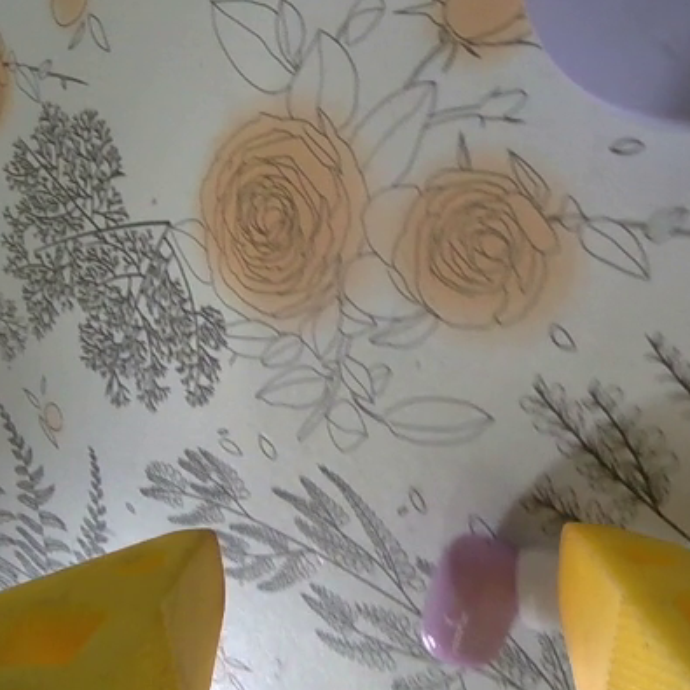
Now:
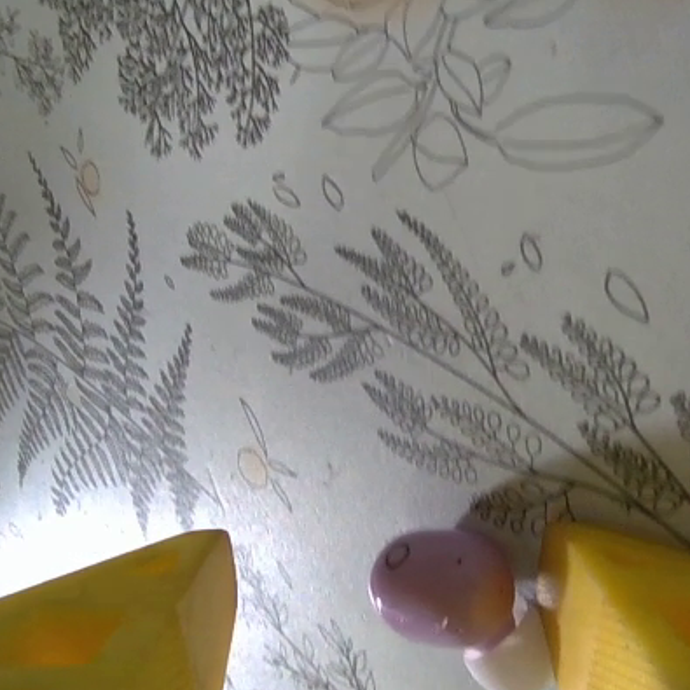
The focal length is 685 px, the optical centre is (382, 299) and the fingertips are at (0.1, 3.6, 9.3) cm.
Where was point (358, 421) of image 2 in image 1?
[300, 623]
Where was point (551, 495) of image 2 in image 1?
[450, 677]
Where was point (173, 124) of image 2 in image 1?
[131, 382]
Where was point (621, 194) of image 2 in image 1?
[472, 464]
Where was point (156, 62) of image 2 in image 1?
[114, 332]
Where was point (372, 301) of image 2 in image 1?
[304, 530]
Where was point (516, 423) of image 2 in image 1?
[419, 623]
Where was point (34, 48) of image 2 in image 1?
out of view
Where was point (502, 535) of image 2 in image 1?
out of view
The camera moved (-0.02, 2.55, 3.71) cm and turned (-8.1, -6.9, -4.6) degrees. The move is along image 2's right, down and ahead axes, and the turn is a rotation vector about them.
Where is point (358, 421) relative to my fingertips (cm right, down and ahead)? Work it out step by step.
Same point in image 1: (300, 623)
Lens distortion: small
Without the rotation = (300, 623) rotated by (8.1, 6.9, 4.6) degrees = (365, 505)
Parallax in y = 505 - 421 = 84 px
Pixels from centre = 505 - 299 = 206 px
Depth = (focal length * move down - pixels from centre * move ahead) / parallax = (685 * 2.55 - 206 * 3.71) / 84 = (1746.75 - 764.26) / 84 = 982.49 / 84 = 11.7 cm
Right of the camera = (x - centre x) * depth / focal length = (358 - 382) * 11.7 / 685 = -0.4 cm
Down from the camera = (y - centre y) * depth / focal length = (421 - 299) * 11.7 / 685 = 2.1 cm
From the fingertips = (right, down, depth) - fingertips = (-0.4, 2.1, 11.7) - (0.1, 3.6, 9.3) = (-0.5, -1.5, 2.4) cm
Between the fingers? no
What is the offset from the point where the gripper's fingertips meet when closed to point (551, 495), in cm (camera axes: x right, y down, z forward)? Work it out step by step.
Same point in image 1: (450, 677)
Lens distortion: small
Without the rotation = (450, 677) rotated by (8.1, 6.9, 4.6) degrees = (502, 571)
Parallax in y = 571 - 495 = 76 px
Pixels from centre = 571 - 299 = 272 px
Depth = (focal length * move down - pixels from centre * move ahead) / parallax = (685 * 2.55 - 272 * 3.71) / 76 = (1746.75 - 1009.12) / 76 = 737.63 / 76 = 9.7 cm
Right of the camera = (x - centre x) * depth / focal length = (551 - 382) * 9.7 / 685 = 2.4 cm
Down from the camera = (y - centre y) * depth / focal length = (495 - 299) * 9.7 / 685 = 2.8 cm
From the fingertips = (right, down, depth) - fingertips = (2.4, 2.8, 9.7) - (0.1, 3.6, 9.3) = (2.3, -0.8, 0.4) cm
Between the fingers? maybe
